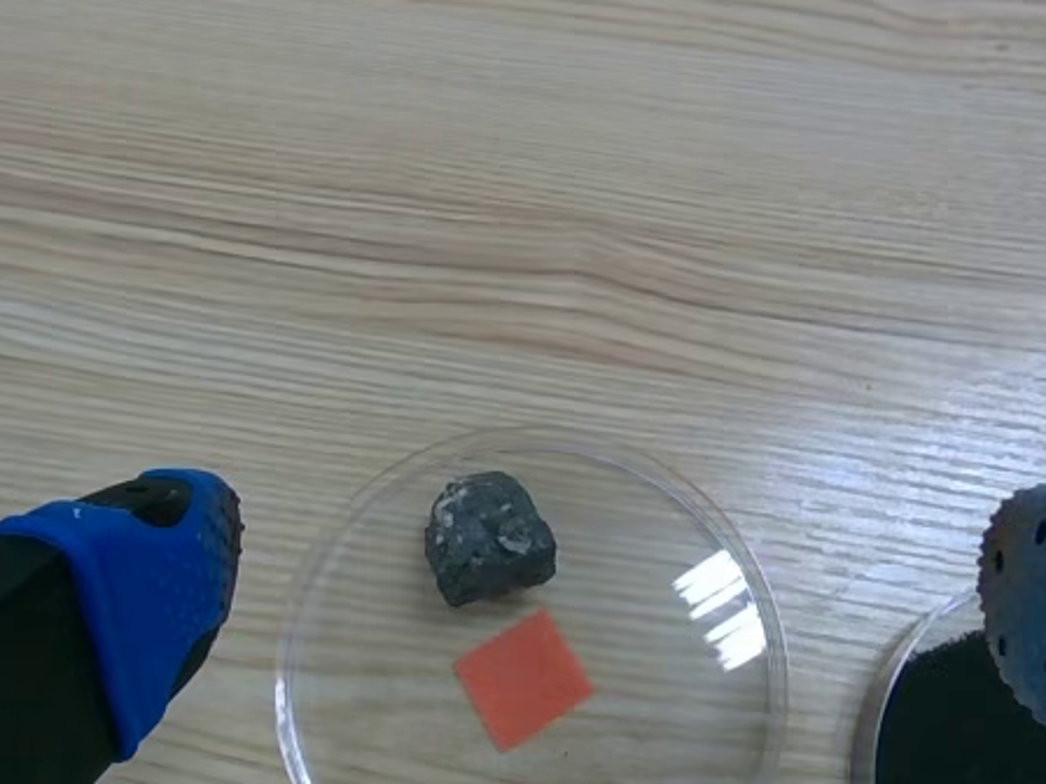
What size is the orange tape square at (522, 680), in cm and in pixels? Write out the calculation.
Physical span ≈ 2.1 cm
Edges: (475, 711), (571, 649)
Apparent span = √((571 − 475)² + (711 − 649)²) = 114 px
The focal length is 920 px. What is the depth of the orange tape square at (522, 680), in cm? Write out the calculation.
Depth = focal length × physical span / apparent span = 920 × 2.1 / 114 = 16.9 cm
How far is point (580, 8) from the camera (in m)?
0.22
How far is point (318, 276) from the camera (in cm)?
19.8
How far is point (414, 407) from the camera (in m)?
0.19
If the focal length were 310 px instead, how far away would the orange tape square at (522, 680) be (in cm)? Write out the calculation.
Depth = focal length × physical span / apparent span = 310 × 2.1 / 114 = 5.7 cm
